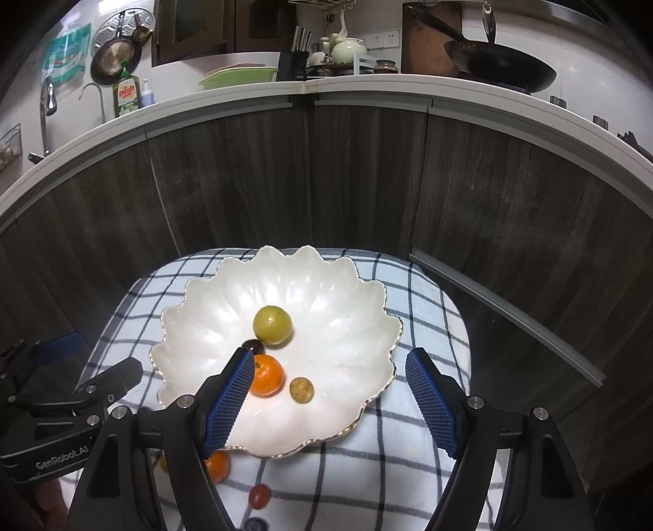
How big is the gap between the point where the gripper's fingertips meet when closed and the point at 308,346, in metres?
0.186

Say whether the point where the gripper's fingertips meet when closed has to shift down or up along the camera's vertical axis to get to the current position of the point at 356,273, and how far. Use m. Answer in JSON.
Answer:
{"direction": "up", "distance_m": 0.046}

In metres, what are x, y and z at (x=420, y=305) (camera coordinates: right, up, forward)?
(0.134, -0.036, 0.353)

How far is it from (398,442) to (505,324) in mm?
382

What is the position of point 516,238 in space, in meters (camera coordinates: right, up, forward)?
(0.331, 0.076, 0.354)

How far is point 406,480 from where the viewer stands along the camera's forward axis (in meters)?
0.177

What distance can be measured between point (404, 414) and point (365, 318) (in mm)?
124

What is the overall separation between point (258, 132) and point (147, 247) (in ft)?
1.335

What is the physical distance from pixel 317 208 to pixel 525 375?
0.757m

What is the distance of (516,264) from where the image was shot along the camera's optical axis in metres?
0.372

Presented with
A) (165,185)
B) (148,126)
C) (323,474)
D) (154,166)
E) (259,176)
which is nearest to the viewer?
(323,474)

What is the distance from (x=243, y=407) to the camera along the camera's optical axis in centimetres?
24.0

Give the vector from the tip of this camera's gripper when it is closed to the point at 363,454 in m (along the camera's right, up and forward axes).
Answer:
(0.031, -0.135, 0.076)

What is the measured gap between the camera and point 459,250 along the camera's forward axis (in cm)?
46.6

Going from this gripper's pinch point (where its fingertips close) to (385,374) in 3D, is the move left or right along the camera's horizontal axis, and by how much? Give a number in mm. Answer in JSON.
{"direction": "right", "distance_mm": 50}

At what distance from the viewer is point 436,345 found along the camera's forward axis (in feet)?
0.987

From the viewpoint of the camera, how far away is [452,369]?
27.1cm

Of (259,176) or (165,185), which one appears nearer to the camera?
(165,185)

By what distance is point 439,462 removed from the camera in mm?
184

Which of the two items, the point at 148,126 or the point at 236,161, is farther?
the point at 236,161

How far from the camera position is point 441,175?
0.419 m

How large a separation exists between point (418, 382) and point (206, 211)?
0.636 m

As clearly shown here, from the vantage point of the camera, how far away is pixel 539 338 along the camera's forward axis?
372 millimetres

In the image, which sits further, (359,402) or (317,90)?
(317,90)

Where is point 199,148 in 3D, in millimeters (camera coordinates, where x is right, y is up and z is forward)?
(-308, 313, 473)

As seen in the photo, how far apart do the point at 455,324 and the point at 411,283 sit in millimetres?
99

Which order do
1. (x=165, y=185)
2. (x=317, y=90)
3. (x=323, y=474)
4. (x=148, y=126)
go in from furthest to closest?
(x=317, y=90) > (x=165, y=185) > (x=148, y=126) > (x=323, y=474)
